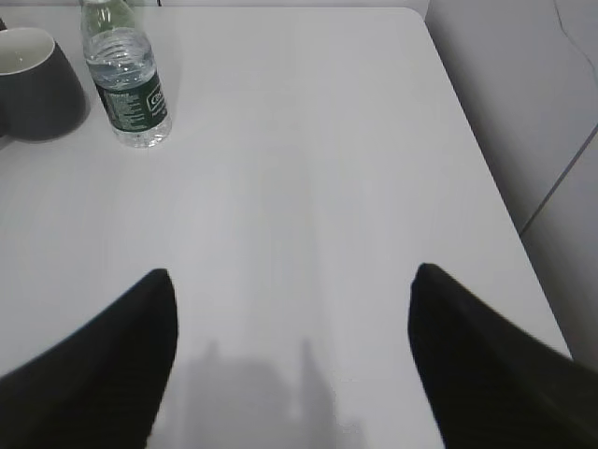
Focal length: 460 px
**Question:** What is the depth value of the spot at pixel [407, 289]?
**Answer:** The spot at pixel [407, 289] appears at a camera distance of 14.8 in.

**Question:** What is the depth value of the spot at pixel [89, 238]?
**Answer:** The spot at pixel [89, 238] appears at a camera distance of 15.7 in.

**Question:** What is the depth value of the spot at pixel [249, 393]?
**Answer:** The spot at pixel [249, 393] appears at a camera distance of 12.6 in.

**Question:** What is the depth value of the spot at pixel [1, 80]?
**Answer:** The spot at pixel [1, 80] appears at a camera distance of 15.6 in.

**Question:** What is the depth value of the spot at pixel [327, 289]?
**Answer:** The spot at pixel [327, 289] appears at a camera distance of 14.7 in.

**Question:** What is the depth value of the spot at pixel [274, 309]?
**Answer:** The spot at pixel [274, 309] appears at a camera distance of 14.2 in.

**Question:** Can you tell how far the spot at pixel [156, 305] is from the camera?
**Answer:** The camera sees the spot at pixel [156, 305] at a depth of 4.1 in.

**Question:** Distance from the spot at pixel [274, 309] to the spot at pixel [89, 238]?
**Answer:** Measured point to point, the spot at pixel [89, 238] and the spot at pixel [274, 309] are 6.9 in apart.

